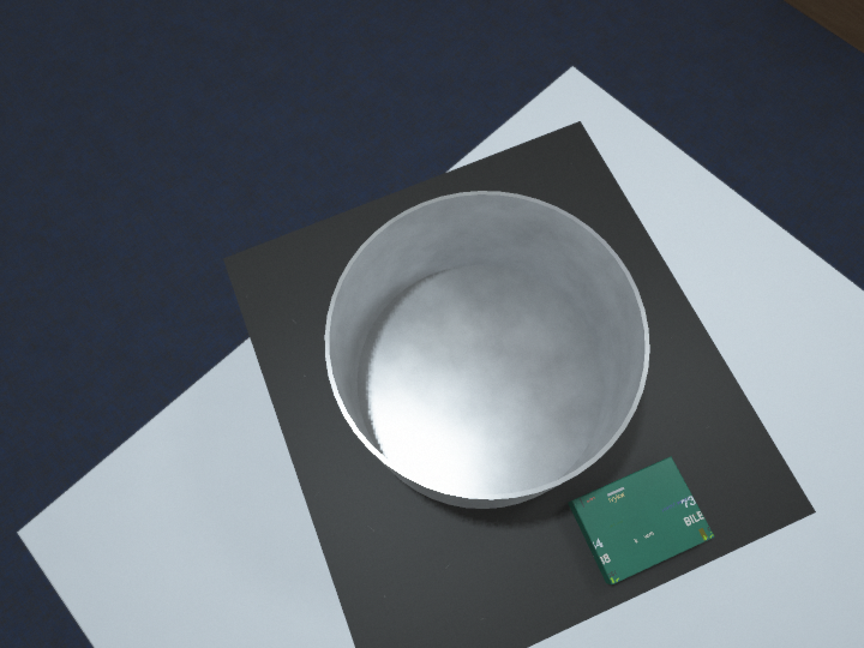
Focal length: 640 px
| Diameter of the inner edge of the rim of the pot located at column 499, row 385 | 247 mm |
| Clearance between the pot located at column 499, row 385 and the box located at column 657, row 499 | 18 mm |
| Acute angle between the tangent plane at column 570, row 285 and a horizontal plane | 89° |
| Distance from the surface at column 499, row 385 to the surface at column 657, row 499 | 176 mm |
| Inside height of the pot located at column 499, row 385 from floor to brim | 142 mm |
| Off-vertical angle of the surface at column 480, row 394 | 90° |
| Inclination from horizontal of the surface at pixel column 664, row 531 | 0° |
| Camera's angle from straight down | 19° |
